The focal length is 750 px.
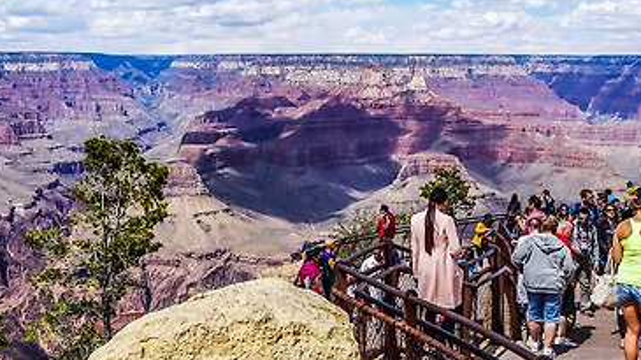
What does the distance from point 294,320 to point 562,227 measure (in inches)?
245

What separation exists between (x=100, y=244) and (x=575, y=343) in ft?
56.3

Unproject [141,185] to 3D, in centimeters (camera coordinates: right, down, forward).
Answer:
(-572, 15, 2385)

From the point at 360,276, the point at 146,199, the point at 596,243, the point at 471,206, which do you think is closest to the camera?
the point at 360,276

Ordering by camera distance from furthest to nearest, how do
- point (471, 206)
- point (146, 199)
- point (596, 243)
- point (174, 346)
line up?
1. point (471, 206)
2. point (146, 199)
3. point (596, 243)
4. point (174, 346)

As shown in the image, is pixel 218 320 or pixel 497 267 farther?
pixel 497 267

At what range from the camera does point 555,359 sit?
823 centimetres

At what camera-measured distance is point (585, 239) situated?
1322 centimetres

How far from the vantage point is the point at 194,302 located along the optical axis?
4897 millimetres

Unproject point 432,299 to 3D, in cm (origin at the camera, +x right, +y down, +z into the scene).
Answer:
(112, 119, 770)

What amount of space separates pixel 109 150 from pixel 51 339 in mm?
6097

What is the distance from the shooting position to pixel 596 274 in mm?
12388

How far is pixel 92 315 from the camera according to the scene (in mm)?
23964

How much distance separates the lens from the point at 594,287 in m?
11.2

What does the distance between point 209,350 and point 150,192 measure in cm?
1926

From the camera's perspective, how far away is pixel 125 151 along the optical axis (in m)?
22.8

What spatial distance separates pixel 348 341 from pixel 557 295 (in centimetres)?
391

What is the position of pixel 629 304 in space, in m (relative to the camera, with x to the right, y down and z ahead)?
(2.70, 1.08, 6.77)

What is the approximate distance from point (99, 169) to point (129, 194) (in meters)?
1.22

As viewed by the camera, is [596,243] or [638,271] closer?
[638,271]

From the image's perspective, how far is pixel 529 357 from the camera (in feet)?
13.2

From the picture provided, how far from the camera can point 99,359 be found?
4515 mm

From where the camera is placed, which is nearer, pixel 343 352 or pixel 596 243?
pixel 343 352
